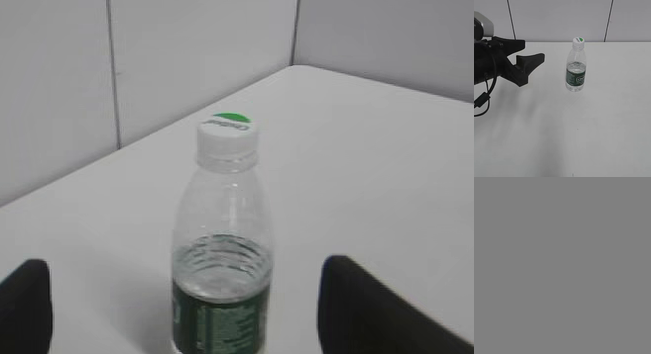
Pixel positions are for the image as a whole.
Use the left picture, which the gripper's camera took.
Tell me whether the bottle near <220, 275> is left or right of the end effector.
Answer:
Right
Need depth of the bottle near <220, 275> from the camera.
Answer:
About 27.0 cm
